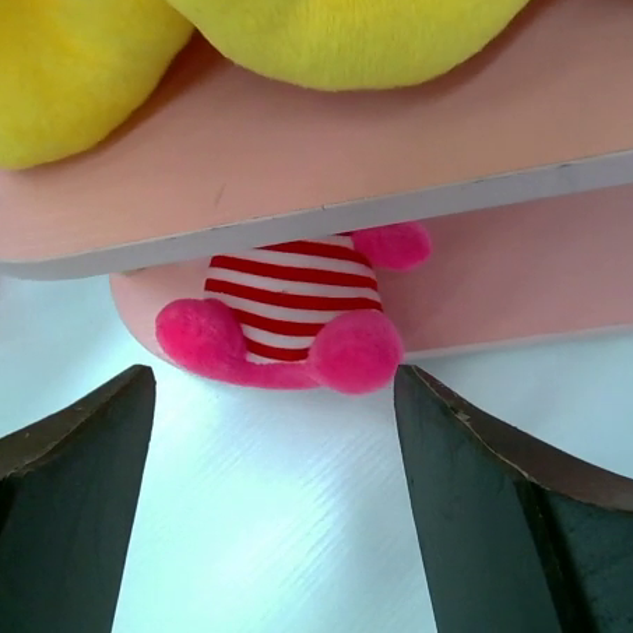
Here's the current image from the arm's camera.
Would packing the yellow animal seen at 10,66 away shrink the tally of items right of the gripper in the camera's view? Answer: No
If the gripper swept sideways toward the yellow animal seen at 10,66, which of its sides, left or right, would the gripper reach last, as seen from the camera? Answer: Left
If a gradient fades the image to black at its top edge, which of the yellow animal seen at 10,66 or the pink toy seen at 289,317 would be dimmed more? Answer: The yellow animal
